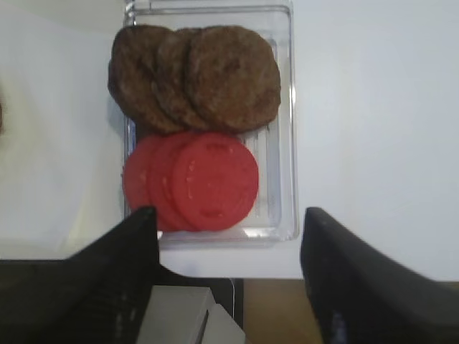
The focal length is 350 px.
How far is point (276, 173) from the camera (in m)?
0.32
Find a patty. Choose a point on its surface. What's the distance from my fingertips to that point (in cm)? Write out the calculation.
Where the fingertips would meet: pixel (230, 232), depth ≈ 12.2 cm
Patty: pixel (233, 78), depth ≈ 28.4 cm
Forward = object depth - fingertip depth = 28.4 - 12.2 = 16.2 cm
Right of the fingertips ≈ 0.2 cm
Down from the fingertips ≈ -9.2 cm
Total distance = sqrt(forward^2 + right^2 + down^2) = sqrt(16.2^2 + 0.2^2 + (-9.2)^2) = 18.6 cm
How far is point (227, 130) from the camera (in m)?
0.28
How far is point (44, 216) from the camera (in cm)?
31.4
